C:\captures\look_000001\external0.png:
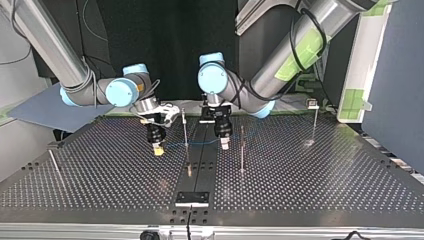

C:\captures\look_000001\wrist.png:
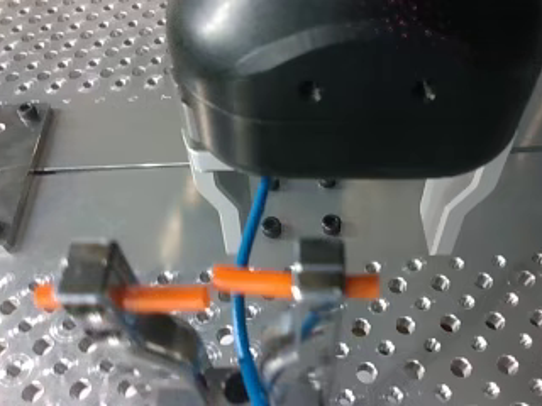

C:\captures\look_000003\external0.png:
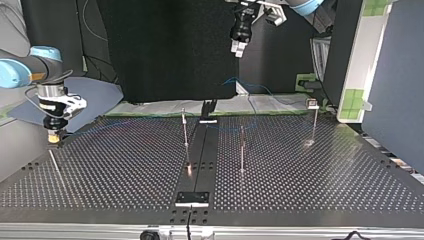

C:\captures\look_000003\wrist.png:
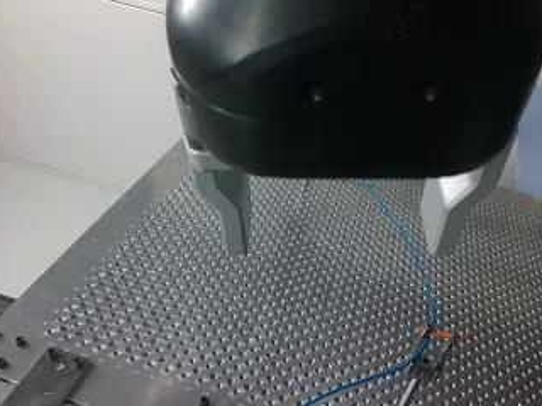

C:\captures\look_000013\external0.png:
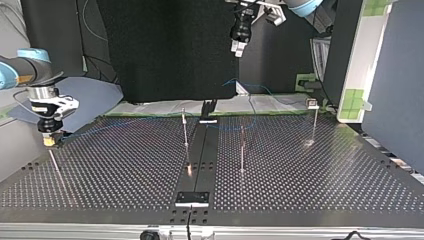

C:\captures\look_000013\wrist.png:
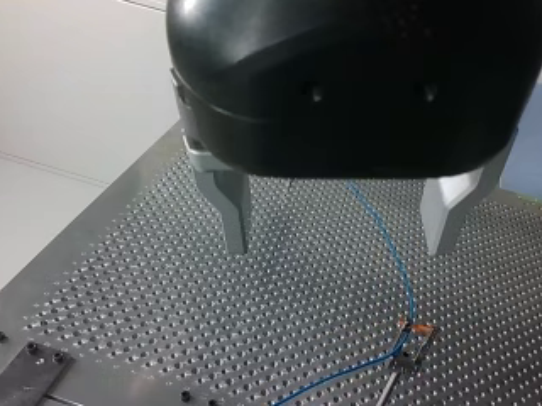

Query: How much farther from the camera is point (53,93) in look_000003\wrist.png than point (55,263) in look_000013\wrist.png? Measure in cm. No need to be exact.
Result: 115
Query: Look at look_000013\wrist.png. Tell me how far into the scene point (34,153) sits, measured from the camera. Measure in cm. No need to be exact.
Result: 198
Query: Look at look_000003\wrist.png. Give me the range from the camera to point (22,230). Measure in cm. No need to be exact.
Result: 175
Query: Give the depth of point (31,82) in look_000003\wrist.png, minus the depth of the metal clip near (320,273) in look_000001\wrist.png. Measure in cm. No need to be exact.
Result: 177
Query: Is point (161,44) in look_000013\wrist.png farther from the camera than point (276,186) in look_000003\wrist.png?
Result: Yes.
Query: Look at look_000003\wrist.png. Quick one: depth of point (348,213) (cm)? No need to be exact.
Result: 87
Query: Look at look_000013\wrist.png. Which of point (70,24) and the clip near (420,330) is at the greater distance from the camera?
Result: point (70,24)
